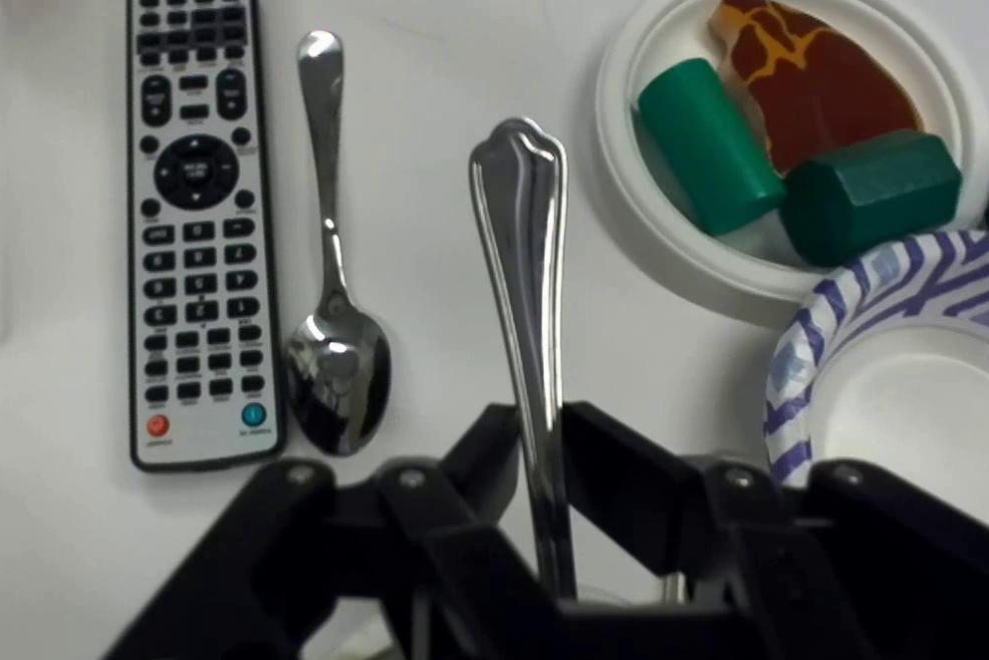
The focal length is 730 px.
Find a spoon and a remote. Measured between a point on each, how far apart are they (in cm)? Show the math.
Spoon: at (339, 347), depth: about 24.2 cm
Remote: at (206, 387), depth: about 23.9 cm
Offset in the image plane: about 4.5 cm
Depth offset = 24.2 - 23.9 = 0.3 cm
Distance = sqrt(offset in the image plane^2 + depth offset^2) = sqrt(4.5^2 + 0.3^2) = 4.5 cm
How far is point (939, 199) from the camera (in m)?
0.24
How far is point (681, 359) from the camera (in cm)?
26.7
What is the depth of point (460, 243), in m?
0.28
